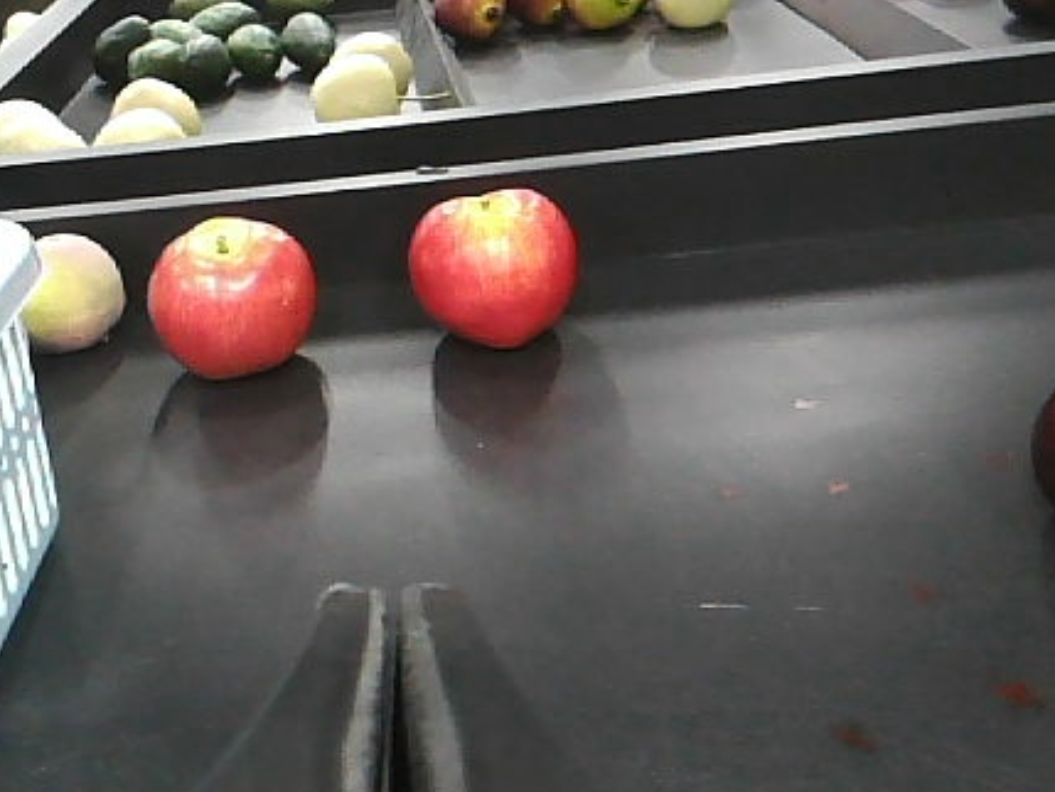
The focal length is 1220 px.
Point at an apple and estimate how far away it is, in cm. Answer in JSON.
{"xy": [229, 296], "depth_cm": 68.4}
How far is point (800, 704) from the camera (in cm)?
44.9
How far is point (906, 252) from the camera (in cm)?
78.2
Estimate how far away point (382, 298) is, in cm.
81.1
